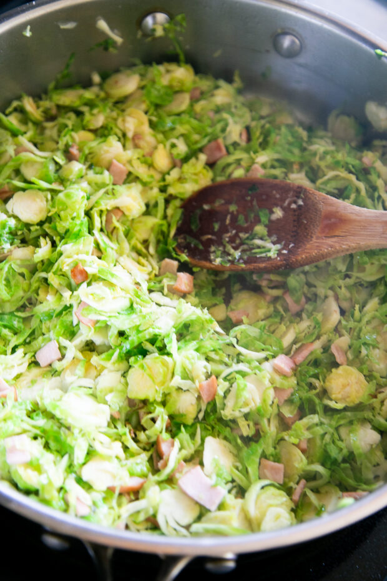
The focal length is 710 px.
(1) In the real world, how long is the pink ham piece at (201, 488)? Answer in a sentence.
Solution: From one end to the other, the pink ham piece at (201, 488) is roughly 1.0 inches.
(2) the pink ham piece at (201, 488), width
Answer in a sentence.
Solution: The real width of the pink ham piece at (201, 488) is roughly 0.6 inches.
